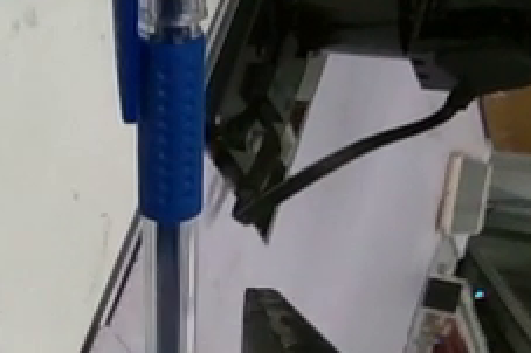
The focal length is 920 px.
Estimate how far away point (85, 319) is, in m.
0.34
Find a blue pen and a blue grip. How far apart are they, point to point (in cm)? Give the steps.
Blue pen: at (171, 19), depth ≈ 12.7 cm
Blue grip: at (171, 129), depth ≈ 13.4 cm
Difference in the image plane ≈ 1.5 cm
Depth difference = 13.4 - 12.7 = 0.7 cm
Distance = √(difference in the image plane² + depth difference²) = √(1.5² + 0.7²) = 1.7 cm
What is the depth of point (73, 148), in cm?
32.0
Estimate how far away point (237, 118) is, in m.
0.41
